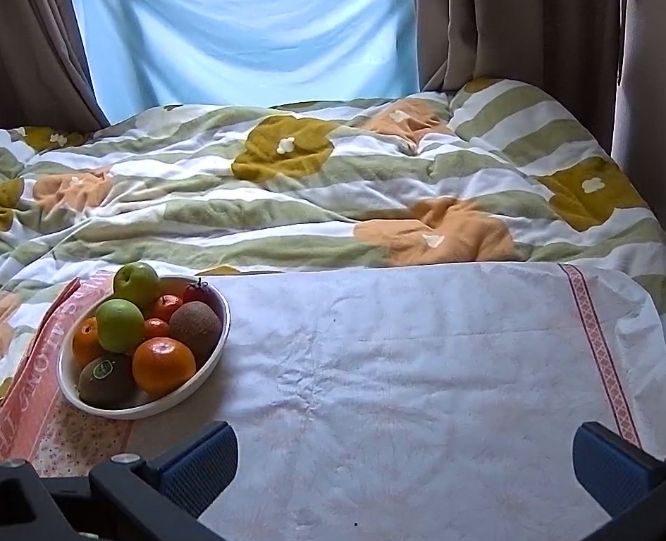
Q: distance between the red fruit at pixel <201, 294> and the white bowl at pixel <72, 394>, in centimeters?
17.5 cm
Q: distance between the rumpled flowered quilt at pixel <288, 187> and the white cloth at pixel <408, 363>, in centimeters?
70.2 cm
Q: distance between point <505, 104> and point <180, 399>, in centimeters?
108.1 cm
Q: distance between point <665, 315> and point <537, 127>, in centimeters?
62.5 cm
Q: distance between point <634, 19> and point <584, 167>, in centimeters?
60.4 cm
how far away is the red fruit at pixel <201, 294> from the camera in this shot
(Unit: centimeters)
55.1 cm
